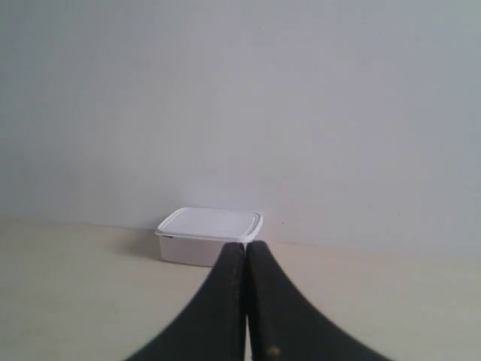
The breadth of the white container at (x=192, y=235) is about one hundred seventy-seven millimetres.
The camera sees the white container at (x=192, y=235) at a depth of six hundred fifty-nine millimetres.
